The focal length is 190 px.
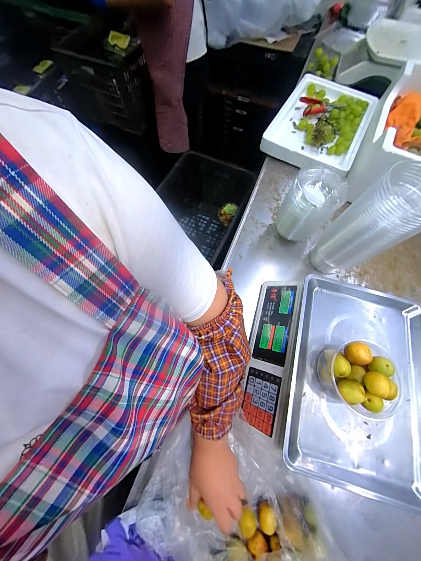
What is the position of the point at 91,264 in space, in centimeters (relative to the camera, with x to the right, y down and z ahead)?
(-7.7, -1.0, 12.3)

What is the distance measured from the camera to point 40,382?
119 millimetres

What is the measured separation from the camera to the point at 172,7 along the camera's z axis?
67.9 cm

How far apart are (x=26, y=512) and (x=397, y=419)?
0.51 metres

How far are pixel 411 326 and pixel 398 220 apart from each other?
0.21 m

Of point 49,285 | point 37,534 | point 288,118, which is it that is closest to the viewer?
point 49,285

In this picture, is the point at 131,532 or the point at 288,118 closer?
the point at 131,532

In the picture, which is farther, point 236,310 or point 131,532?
point 131,532

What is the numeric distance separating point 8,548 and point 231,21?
75.97 inches

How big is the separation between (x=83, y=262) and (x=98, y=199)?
0.04 metres

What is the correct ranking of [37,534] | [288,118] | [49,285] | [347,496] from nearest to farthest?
1. [49,285]
2. [37,534]
3. [347,496]
4. [288,118]

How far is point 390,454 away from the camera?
12.44 inches

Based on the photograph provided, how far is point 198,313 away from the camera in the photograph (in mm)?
235

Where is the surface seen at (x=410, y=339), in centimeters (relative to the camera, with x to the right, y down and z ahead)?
(39.4, 11.7, 37.5)

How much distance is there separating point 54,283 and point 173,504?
437mm

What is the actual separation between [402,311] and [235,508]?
47.3cm

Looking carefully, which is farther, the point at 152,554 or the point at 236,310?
the point at 152,554

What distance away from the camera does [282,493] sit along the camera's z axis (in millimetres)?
344

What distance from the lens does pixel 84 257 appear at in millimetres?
119

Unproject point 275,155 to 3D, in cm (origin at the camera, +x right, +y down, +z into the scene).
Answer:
(22.4, -43.4, 65.8)

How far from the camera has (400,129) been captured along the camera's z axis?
1.791 ft

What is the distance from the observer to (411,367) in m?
0.36

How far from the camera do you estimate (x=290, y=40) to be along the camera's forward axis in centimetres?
108.0
